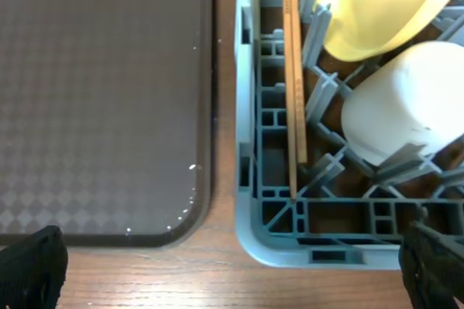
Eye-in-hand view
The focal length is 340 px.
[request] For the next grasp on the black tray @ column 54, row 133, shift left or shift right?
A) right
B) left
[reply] B
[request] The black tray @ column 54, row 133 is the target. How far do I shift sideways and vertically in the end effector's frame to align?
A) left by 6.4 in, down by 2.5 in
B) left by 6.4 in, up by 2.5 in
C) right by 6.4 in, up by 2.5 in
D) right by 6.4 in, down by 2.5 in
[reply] A
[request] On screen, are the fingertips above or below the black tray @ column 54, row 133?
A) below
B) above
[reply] A
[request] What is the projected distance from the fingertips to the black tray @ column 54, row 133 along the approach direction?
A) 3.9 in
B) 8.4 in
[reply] B
